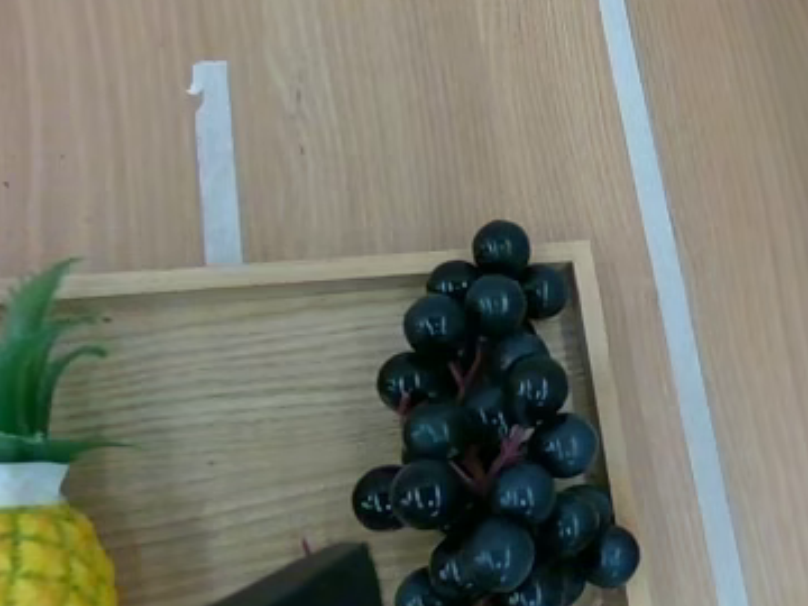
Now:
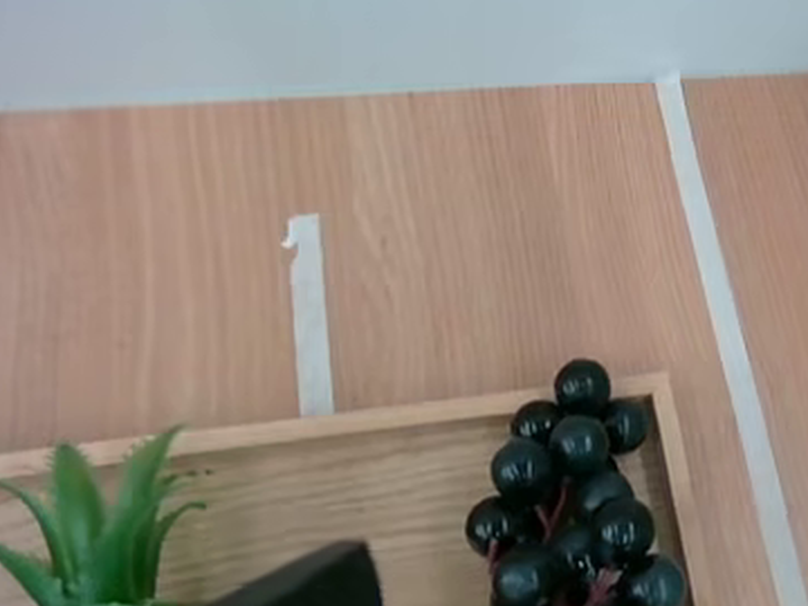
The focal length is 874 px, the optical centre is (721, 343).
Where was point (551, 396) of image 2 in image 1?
[468, 256]
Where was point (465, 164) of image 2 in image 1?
[386, 19]
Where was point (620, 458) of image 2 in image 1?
[538, 323]
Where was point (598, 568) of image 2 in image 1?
[510, 425]
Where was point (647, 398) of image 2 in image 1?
[568, 265]
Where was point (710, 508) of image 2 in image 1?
[628, 379]
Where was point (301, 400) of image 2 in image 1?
[207, 250]
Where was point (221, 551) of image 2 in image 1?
[121, 399]
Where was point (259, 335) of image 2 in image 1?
[161, 183]
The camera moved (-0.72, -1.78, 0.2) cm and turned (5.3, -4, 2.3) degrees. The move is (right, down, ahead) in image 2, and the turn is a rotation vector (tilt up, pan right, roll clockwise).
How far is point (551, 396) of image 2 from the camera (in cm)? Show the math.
Match in image 1: (468, 256)
Lens distortion: small
With the camera's turn undone = (468, 256) rotated by (-5.3, 4, -2.3) degrees = (532, 347)
Disparity in y = 347 − 396 = -49 px
Pixels from centre = 347 − 343 = 4 px
Depth = (focal length × move down − pixels from centre × move ahead) / disparity = (874 × (-1.78) − 4 × 0.2) / (-49) = (-1555.72 − 0.8) / (-49) = -1556.52 / (-49) = 31.8 cm
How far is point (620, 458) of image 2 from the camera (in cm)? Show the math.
Match in image 1: (538, 323)
Lens distortion: small
With the camera's turn undone = (538, 323) rotated by (-5.3, 4, -2.3) degrees = (601, 410)
Disparity in y = 410 − 458 = -48 px
Pixels from centre = 410 − 343 = 67 px
Depth = (focal length × move down − pixels from centre × move ahead) / disparity = (874 × (-1.78) − 67 × 0.2) / (-48) = (-1555.72 − 13.4) / (-48) = -1569.12 / (-48) = 32.7 cm
